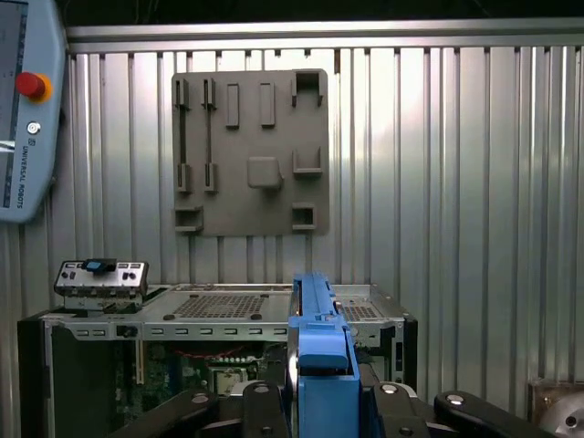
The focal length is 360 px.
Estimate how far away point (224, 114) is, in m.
0.469
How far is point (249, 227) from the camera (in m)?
0.482
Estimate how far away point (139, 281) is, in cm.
35.9
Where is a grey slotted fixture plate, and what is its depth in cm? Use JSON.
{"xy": [250, 130], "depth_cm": 47.5}
